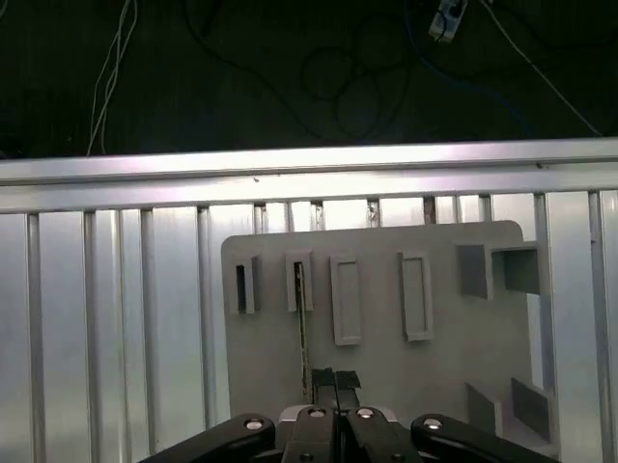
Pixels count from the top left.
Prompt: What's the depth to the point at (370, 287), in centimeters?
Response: 25.9 centimeters

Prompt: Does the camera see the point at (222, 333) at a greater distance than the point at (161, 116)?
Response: No

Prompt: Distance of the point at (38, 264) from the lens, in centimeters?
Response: 26.8 centimeters

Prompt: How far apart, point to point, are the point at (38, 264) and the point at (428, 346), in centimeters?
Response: 27.8 centimeters

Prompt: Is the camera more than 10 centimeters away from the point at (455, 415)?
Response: Yes

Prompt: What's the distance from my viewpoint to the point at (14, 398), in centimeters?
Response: 26.3 centimeters

